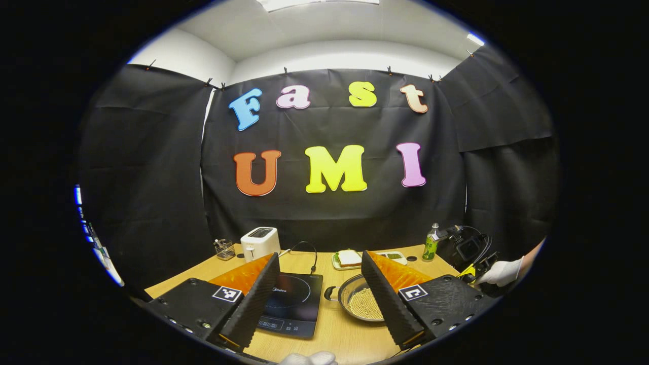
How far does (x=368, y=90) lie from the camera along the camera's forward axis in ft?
2.966

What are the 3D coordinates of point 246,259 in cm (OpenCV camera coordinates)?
(-34.7, 38.4, 60.0)

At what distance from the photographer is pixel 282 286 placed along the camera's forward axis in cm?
43.3

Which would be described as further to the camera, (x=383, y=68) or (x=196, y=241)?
(x=383, y=68)

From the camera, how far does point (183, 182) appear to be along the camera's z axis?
2.365ft

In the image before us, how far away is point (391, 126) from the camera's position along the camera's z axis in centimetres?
89.0

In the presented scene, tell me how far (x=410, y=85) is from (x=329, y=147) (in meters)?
0.876

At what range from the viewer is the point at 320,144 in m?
0.918

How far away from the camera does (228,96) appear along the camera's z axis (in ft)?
3.028

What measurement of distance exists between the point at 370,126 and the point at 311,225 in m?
0.766

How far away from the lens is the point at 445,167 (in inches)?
32.43

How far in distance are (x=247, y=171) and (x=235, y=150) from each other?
0.194m

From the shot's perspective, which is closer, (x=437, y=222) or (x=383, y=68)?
(x=437, y=222)

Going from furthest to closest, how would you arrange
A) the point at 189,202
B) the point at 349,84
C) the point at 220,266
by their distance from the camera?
the point at 349,84
the point at 189,202
the point at 220,266

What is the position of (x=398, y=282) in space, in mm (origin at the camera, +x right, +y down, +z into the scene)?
(51, 75, 82)

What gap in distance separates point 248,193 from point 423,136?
3.899 ft

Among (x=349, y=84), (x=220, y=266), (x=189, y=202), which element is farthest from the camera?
(x=349, y=84)

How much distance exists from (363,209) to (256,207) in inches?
25.07

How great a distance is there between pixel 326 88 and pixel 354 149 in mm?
527

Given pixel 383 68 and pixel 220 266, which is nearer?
pixel 220 266

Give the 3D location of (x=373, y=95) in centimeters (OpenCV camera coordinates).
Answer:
(34.2, -69.0, 90.6)

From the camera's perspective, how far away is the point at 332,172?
3.003ft

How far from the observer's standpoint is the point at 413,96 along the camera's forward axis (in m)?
0.877
